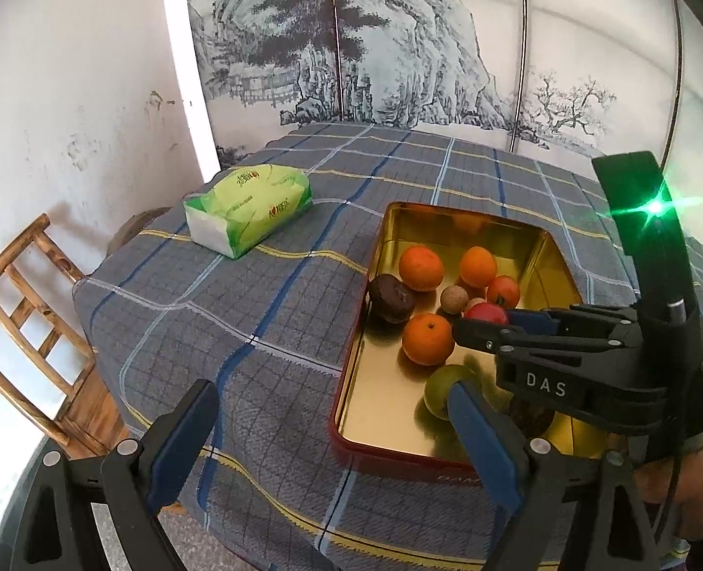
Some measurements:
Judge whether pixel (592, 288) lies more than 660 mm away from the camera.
No
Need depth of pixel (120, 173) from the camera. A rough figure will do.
~698 mm
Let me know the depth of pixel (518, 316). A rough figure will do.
~185 mm
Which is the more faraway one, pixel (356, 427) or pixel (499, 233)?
Pixel (499, 233)
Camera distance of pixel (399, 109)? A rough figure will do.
~744 mm
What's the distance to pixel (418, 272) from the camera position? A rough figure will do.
~251 mm
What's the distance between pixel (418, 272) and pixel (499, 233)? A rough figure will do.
~116 mm
